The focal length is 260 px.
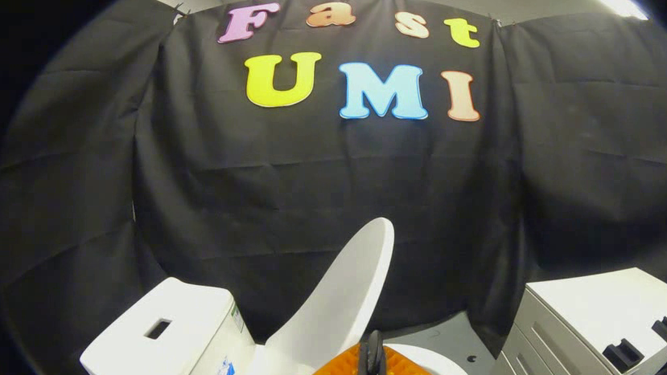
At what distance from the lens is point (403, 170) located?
41.77 inches

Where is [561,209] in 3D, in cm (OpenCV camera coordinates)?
(90.6, 4.9, 77.1)

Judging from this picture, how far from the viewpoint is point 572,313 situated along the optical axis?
0.28m

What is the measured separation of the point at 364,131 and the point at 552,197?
2.777 ft

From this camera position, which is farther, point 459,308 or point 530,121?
point 459,308

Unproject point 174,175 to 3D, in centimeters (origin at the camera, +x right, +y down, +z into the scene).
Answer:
(-66.5, -9.1, 95.8)

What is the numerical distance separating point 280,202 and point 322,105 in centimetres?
47.8

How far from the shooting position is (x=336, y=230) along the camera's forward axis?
3.416 feet

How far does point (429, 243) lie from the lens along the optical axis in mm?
1085

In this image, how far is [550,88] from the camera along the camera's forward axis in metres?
0.81

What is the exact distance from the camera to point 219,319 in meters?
0.38

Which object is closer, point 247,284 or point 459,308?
point 247,284

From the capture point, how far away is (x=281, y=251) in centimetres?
102.4

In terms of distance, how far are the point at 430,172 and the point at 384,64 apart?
599mm

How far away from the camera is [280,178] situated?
1025 millimetres

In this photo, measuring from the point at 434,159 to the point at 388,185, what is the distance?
246 mm
